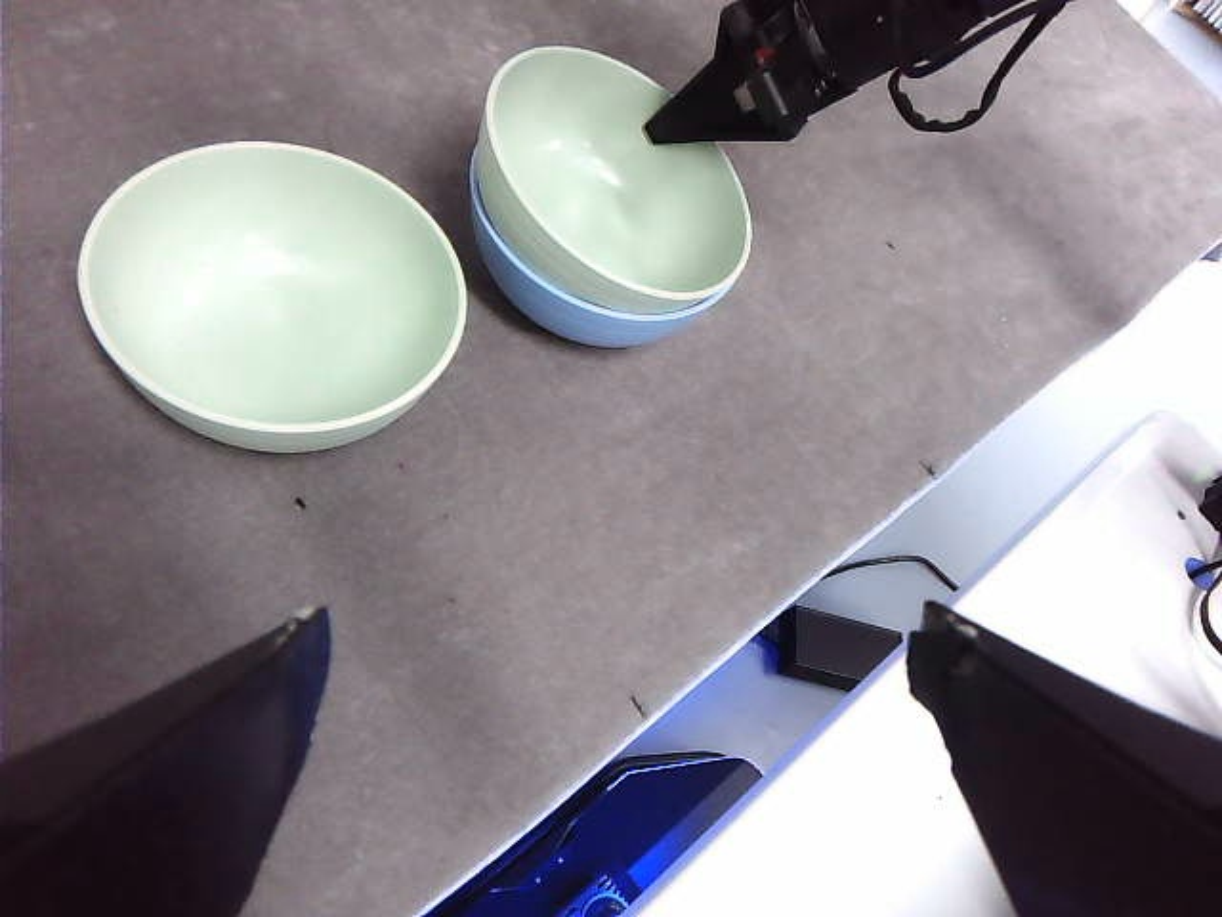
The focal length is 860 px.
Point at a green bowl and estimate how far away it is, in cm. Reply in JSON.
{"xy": [270, 285], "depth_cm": 38.2}
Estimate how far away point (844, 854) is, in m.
0.350
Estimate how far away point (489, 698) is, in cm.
33.8
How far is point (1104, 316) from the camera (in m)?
0.601
